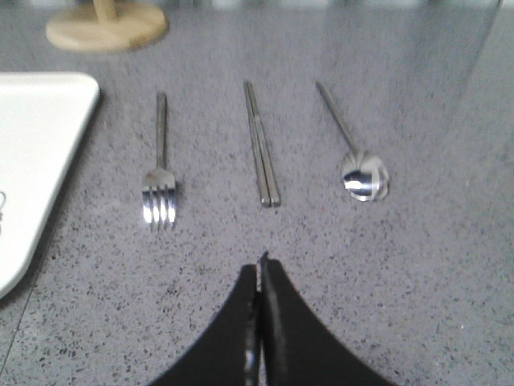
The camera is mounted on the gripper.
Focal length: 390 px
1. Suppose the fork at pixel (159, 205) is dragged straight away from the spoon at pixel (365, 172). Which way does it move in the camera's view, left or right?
left
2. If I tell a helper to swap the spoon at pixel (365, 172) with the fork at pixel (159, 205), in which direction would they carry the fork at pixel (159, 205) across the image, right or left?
right
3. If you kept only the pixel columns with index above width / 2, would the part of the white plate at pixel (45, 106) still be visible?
no
